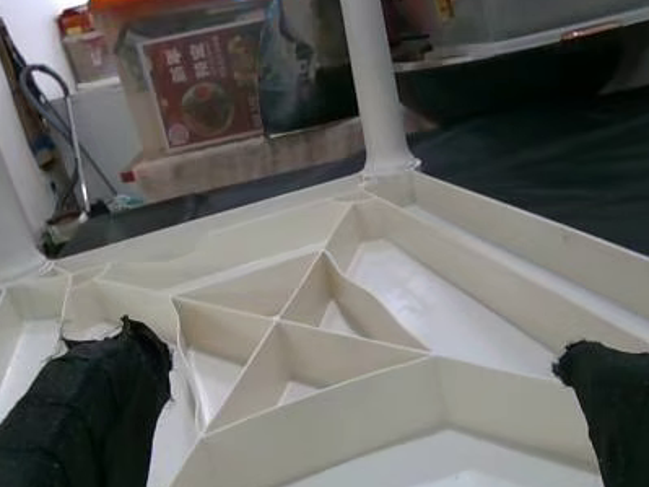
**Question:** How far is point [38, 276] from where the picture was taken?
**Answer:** 506 mm.

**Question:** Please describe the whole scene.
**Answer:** An upturned piece of off-white plastic furniture fills the foreground, showing its crossing ribs and upright legs. Two black, cloth-like gripper fingers reach in from the lower left and lower right. Behind it are a dark surface, a container with a red label, other stored items and a grey hose.

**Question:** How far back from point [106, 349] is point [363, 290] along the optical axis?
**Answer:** 289 mm.

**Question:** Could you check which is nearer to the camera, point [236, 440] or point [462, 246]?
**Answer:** Point [236, 440].

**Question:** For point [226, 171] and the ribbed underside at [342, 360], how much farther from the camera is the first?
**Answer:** 834 mm.

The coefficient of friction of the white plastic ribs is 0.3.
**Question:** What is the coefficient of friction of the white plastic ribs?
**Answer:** 0.3

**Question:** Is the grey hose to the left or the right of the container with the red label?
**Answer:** To the left of it

